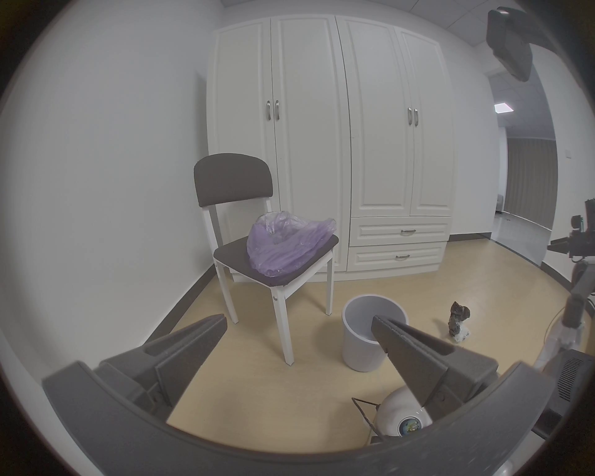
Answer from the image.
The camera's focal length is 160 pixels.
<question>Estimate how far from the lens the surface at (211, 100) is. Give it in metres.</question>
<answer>0.674</answer>
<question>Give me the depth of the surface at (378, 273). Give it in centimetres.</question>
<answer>102.9</answer>
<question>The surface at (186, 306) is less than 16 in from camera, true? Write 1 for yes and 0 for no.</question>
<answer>0</answer>
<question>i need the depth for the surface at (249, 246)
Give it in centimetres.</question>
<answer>43.9</answer>
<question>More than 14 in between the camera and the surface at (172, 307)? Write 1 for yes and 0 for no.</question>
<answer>1</answer>
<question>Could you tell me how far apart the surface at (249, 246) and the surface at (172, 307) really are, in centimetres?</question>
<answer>72.6</answer>
